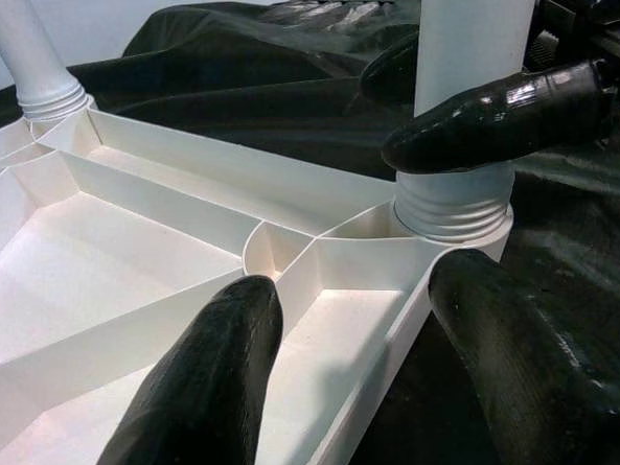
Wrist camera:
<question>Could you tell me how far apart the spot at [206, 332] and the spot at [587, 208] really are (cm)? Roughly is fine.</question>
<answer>It's about 26 cm.</answer>
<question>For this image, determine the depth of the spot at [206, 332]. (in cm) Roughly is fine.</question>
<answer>Estimated at 7 cm.</answer>
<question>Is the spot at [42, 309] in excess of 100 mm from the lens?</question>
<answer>yep</answer>
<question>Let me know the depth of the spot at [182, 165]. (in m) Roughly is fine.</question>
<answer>0.31 m.</answer>
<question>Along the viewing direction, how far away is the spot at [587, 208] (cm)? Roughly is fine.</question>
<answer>Somewhere near 25 cm.</answer>
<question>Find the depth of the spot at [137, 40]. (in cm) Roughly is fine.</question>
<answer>It's about 53 cm away.</answer>
